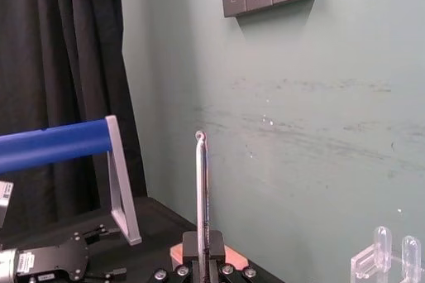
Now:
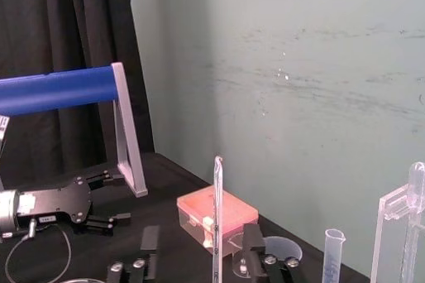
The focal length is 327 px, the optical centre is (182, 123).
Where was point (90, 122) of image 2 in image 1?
[83, 165]
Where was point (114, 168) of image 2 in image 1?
[108, 215]
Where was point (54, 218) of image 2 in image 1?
[53, 275]
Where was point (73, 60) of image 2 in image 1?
[67, 107]
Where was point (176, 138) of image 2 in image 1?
[168, 178]
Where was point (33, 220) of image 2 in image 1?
[32, 279]
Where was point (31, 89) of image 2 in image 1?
[29, 145]
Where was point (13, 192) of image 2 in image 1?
[13, 251]
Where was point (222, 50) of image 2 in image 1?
[210, 95]
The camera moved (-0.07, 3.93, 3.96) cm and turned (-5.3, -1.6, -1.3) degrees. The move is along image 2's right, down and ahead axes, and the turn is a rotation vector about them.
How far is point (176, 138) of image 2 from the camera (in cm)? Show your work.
In image 1: (168, 178)
Lens distortion: small
With the camera's turn undone = (168, 178) rotated by (5.3, 1.6, 1.3) degrees = (176, 147)
Shift in y = 147 − 138 = 9 px, too small to triangulate
Depth ≈ 143.6 cm
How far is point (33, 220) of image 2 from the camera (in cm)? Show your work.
In image 1: (32, 279)
Lens distortion: small
With the camera's turn undone = (32, 279) rotated by (5.3, 1.6, 1.3) degrees = (45, 239)
Shift in y = 239 − 220 = 19 px
Pixels from centre = 239 − 123 = 116 px
Depth = (focal length × move down − pixels from centre × move ahead) / shift = (327 × 3.93 − 116 × 3.96) / 19 = (1285.11 − 459.36) / 19 = 825.75 / 19 = 43.5 cm
